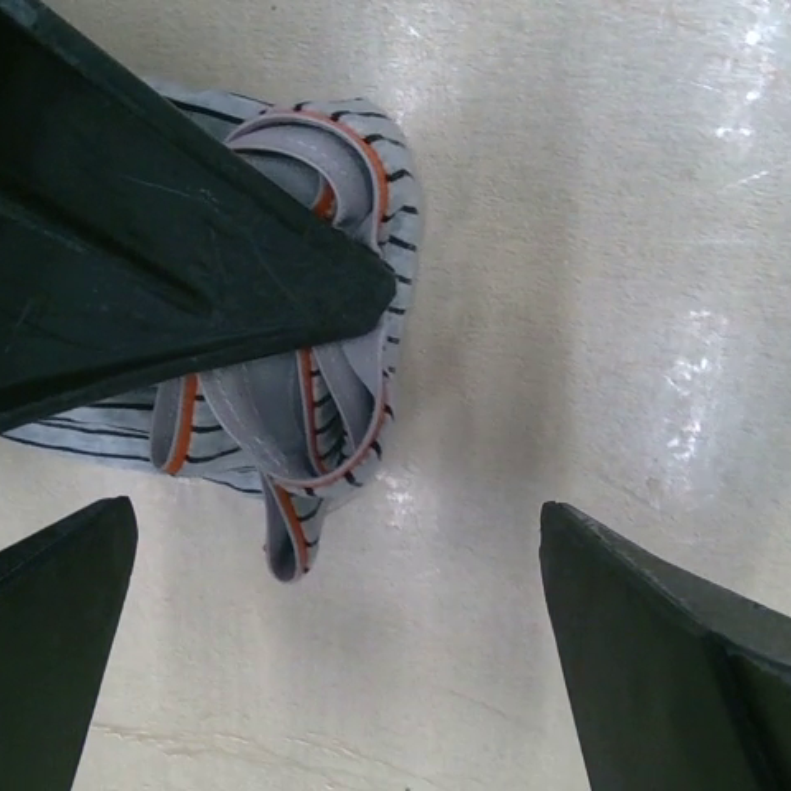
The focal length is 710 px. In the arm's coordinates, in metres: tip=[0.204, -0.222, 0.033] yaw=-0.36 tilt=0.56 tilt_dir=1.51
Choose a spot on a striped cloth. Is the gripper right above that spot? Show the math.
Striped cloth: pixel (266, 427)
Where the gripper would land: (341, 505)
Offset right in the image: about -0.012 m
Offset up in the image: about 0.020 m
Image right, in the arm's axes = (cos(yaw), sin(yaw)) = (cos(-0.36), sin(-0.36)) = (0.936, -0.352)
Image up, in the arm's axes = (-sin(yaw), cos(yaw)) = (0.352, 0.936)
Move = offset right * image right + offset up * image up = -0.012 * (0.936, -0.352) + 0.020 * (0.352, 0.936) = (-0.004, 0.023) m
New position = tip + move = (0.204, -0.222) + (-0.004, 0.023) = (0.200, -0.199) m
Length of the move = sqrt((-0.004)^2 + 0.023^2) = 0.023 m
Lined up (within 0.02 m)? 0.023 >= 0.02, so no
